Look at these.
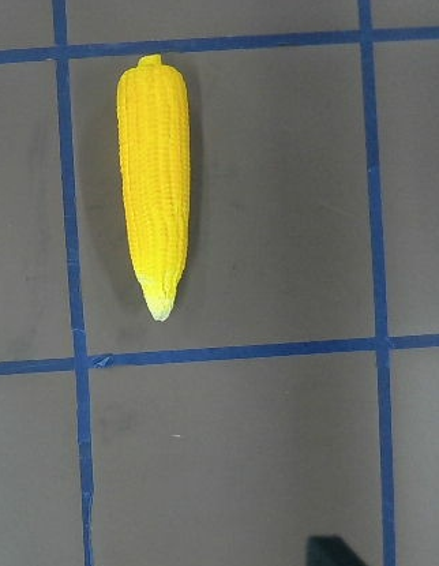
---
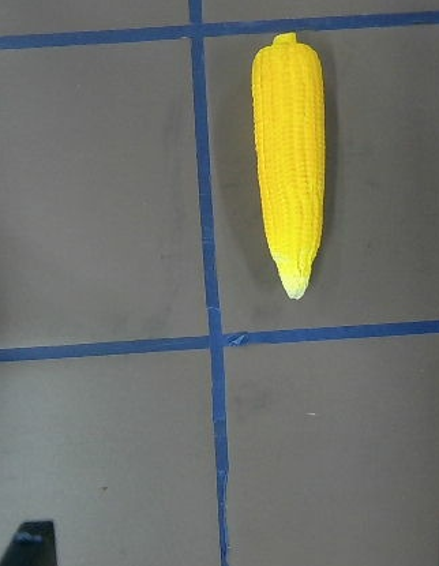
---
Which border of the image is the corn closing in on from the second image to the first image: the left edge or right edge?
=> left edge
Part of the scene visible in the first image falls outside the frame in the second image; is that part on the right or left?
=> right
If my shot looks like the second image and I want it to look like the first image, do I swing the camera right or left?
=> right
